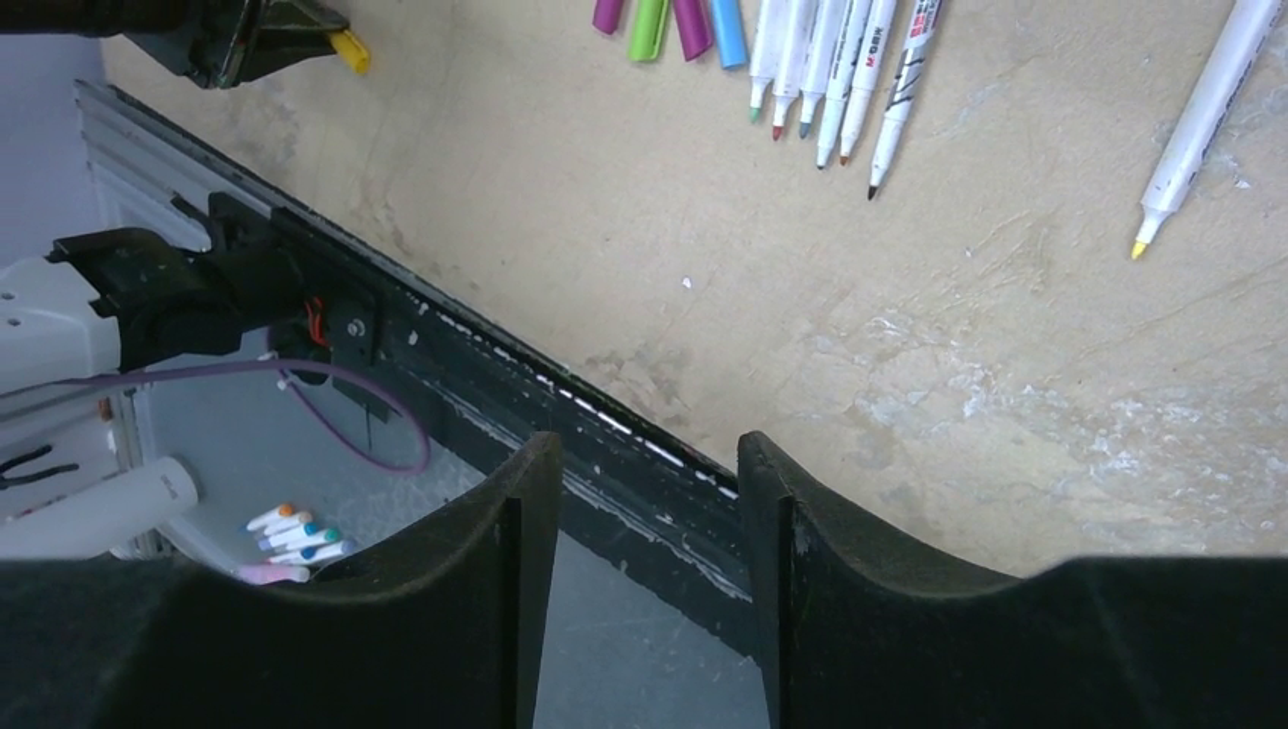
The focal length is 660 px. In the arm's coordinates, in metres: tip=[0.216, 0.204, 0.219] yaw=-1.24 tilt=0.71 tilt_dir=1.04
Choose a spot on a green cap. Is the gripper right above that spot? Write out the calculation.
Green cap: at (646, 37)
Spot straight below the gripper: (864, 267)
Error right in the picture ≈ -0.112 m
Error up in the picture ≈ 0.105 m
Picture right, in the arm's axes = (cos(yaw), sin(yaw)) = (cos(-1.24), sin(-1.24)) = (0.325, -0.946)
Picture up, in the arm's axes = (-sin(yaw), cos(yaw)) = (0.946, 0.325)
Move = error right * picture right + error up * picture up = -0.112 * (0.325, -0.946) + 0.105 * (0.946, 0.325) = (0.063, 0.140) m
Target = tip + move = (0.216, 0.204) + (0.063, 0.140) = (0.279, 0.344) m
Distance to move = sqrt(0.063^2 + 0.140^2) = 0.154 m
Lined up (within 0.02 m)? 0.154 >= 0.02, so no
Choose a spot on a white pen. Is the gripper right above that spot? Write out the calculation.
White pen: at (1186, 137)
Spot straight below the gripper: (864, 267)
Error right in the picture ≈ 0.112 m
Error up in the picture ≈ 0.062 m
Picture right, in the arm's axes = (cos(yaw), sin(yaw)) = (cos(-1.24), sin(-1.24)) = (0.325, -0.946)
Picture up, in the arm's axes = (-sin(yaw), cos(yaw)) = (0.946, 0.325)
Move = error right * picture right + error up * picture up = 0.112 * (0.325, -0.946) + 0.062 * (0.946, 0.325) = (0.095, -0.086) m
Target = tip + move = (0.216, 0.204) + (0.095, -0.086) = (0.311, 0.118) m
Distance to move = sqrt(0.095^2 + (-0.086)^2) = 0.128 m
Lined up (within 0.02 m)? 0.128 >= 0.02, so no
